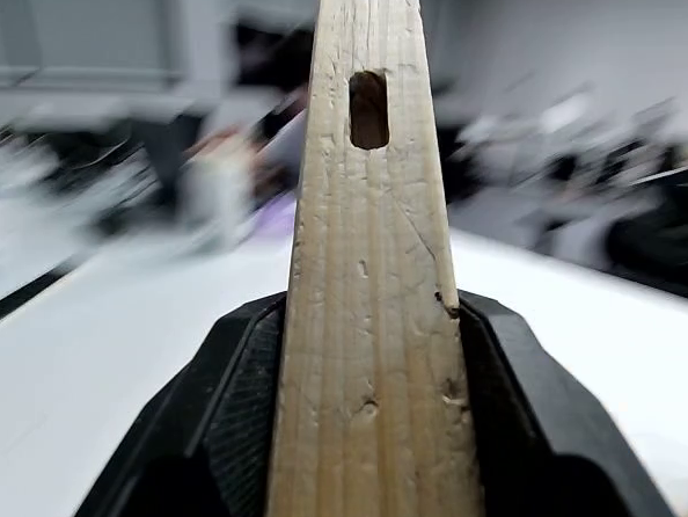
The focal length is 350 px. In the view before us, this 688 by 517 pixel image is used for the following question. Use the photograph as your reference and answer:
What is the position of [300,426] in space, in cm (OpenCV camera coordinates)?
(-0.8, 3.2, 6.7)

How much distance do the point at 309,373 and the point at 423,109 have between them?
0.078m

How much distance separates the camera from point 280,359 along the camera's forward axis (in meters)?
0.075

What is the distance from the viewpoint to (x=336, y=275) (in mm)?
81

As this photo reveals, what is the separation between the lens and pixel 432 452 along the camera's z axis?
0.063 m

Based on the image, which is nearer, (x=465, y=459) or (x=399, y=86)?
(x=465, y=459)

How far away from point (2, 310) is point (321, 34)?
669 millimetres

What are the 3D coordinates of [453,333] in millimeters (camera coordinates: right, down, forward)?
(23, 16, 72)

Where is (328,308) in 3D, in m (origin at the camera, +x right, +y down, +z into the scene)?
(-0.003, 0.011, 0.078)

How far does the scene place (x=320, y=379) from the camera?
7.0cm

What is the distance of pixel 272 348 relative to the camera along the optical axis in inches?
2.95

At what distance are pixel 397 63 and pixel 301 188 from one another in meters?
0.051

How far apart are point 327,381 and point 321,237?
0.114 feet

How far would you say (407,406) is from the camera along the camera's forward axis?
66 mm

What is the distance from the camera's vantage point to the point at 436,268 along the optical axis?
7.9 cm

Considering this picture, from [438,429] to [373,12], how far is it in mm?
126

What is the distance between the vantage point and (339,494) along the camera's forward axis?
61 millimetres

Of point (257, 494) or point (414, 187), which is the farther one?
point (414, 187)

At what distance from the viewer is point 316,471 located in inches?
2.49

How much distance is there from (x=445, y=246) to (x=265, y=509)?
64mm

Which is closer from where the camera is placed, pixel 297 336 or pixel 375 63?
pixel 297 336
